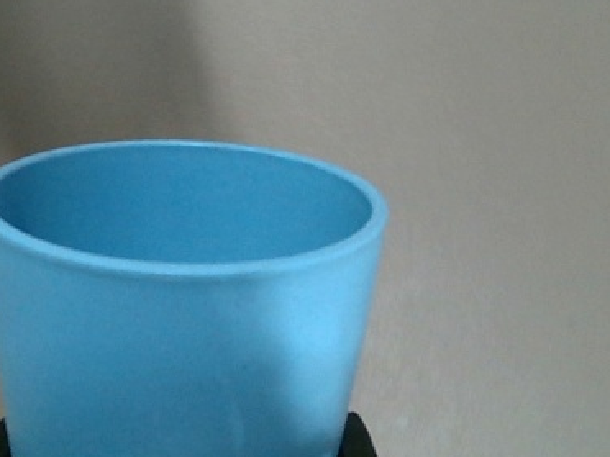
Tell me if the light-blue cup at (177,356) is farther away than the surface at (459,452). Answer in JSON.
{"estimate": false}
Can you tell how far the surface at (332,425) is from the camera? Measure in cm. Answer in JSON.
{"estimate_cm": 13.2}
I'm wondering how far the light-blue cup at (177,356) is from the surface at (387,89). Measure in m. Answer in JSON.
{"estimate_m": 0.210}
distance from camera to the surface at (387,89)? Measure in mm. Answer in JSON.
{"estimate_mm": 288}
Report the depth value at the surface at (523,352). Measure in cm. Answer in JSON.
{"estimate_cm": 30.6}
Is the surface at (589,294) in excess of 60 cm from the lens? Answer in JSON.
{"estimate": false}
